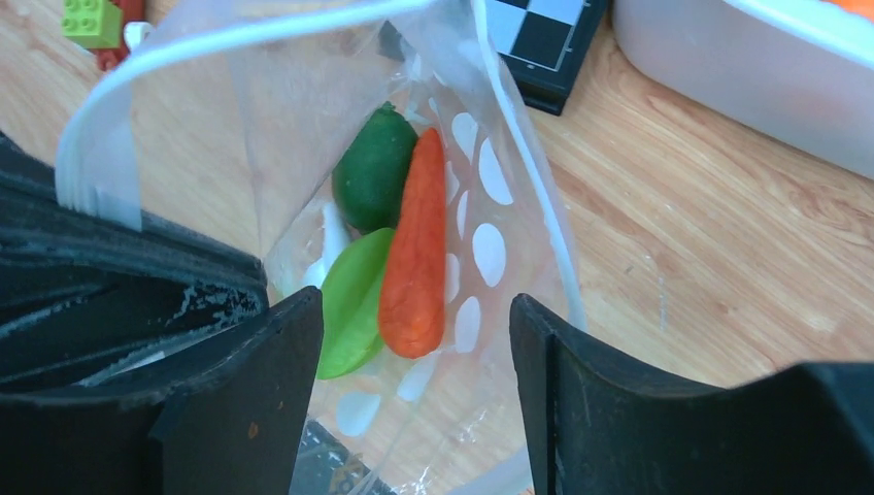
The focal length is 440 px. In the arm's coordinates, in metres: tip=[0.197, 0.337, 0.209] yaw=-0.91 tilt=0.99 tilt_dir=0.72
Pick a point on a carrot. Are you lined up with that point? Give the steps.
Carrot: pixel (410, 317)
Spot straight below the gripper: (439, 297)
Error right in the picture ≈ -0.015 m
Error up in the picture ≈ -0.010 m
Picture right, in the arm's axes = (cos(yaw), sin(yaw)) = (cos(-0.91), sin(-0.91)) = (0.614, -0.790)
Picture up, in the arm's axes = (-sin(yaw), cos(yaw)) = (0.790, 0.614)
Move = error right × picture right + error up × picture up = -0.015 × (0.614, -0.790) + (-0.010) × (0.790, 0.614) = (-0.017, 0.006) m
New position = tip + move = (0.197, 0.337) + (-0.017, 0.006) = (0.180, 0.343) m
Length of the move = √((-0.017)² + 0.006²) = 0.018 m
Lined up (within 0.02 m)? 0.018 < 0.02, so yes
